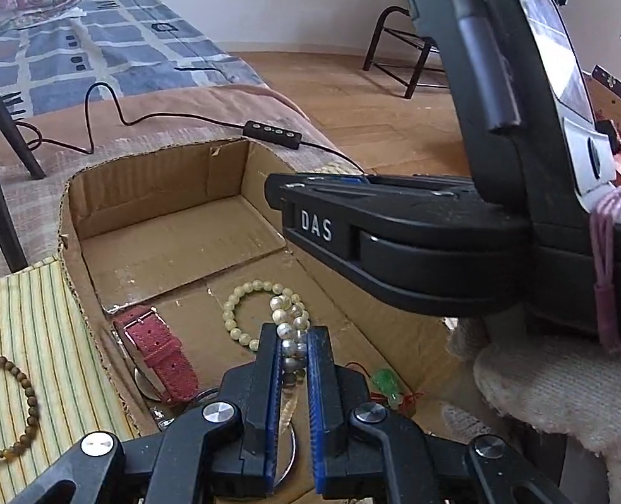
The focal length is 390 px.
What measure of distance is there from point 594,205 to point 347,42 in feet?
7.09

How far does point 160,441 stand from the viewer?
2.74 inches

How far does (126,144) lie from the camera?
37.6cm

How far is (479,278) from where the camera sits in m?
0.07

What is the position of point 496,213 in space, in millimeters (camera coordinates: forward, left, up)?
(77, -40, 8)

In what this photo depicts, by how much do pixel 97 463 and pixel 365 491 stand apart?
0.164 ft

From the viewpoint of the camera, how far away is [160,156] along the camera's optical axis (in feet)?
0.92

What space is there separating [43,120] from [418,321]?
1.522 feet

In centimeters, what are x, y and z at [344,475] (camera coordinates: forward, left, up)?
(6.3, -0.7, -4.1)

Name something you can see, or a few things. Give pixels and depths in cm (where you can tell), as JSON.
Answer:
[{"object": "white pearl strand", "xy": [290, 323]}, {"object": "red watch strap", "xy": [156, 348], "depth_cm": 17.5}, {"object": "cream bead bracelet", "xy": [237, 310]}, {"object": "open cardboard box", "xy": [156, 184], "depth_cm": 29.1}]

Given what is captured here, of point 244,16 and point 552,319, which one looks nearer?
point 552,319

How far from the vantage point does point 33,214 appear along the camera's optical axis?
28.3 centimetres

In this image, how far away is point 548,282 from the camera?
0.225 feet

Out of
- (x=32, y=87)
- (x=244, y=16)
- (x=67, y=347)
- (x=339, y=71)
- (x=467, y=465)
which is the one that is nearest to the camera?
(x=467, y=465)

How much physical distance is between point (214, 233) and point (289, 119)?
25.2cm

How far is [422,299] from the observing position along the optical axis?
7.5 cm

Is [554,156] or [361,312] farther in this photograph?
[361,312]

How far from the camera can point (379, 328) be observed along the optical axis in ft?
0.87
